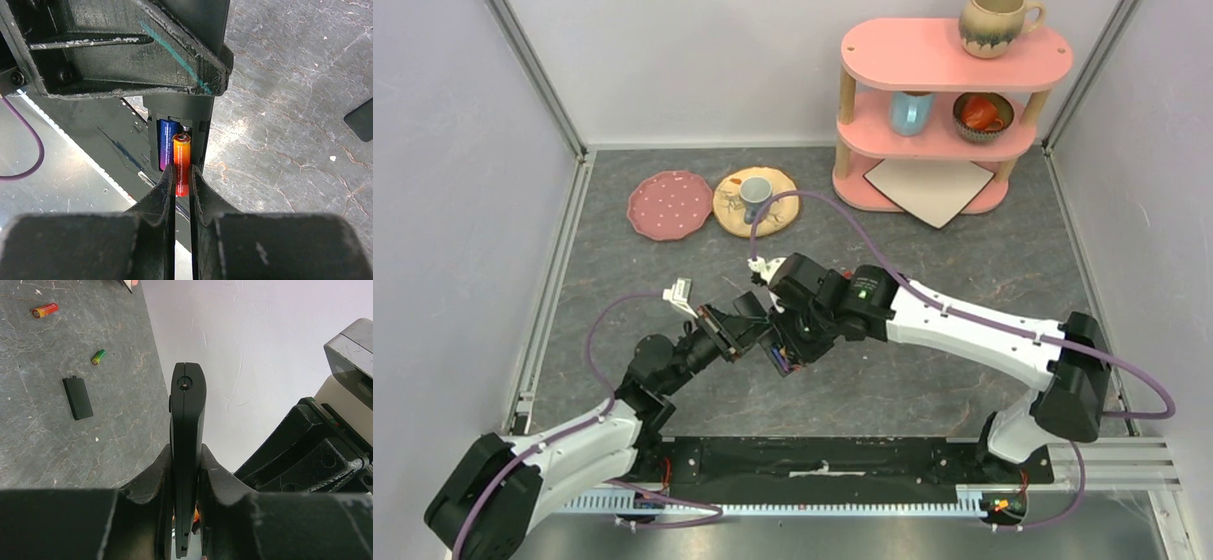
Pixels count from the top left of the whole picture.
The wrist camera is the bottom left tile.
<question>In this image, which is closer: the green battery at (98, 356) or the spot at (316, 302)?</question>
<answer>the green battery at (98, 356)</answer>
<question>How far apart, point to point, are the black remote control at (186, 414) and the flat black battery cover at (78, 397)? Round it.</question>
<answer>roughly 0.27 meters</answer>
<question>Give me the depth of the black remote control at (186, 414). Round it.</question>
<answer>roughly 0.08 meters</answer>
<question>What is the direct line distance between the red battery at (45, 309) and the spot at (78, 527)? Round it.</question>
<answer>roughly 0.33 meters</answer>
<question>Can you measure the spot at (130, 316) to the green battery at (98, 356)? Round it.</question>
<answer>roughly 0.27 meters</answer>
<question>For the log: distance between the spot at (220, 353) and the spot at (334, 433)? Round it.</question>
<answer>roughly 0.68 meters</answer>
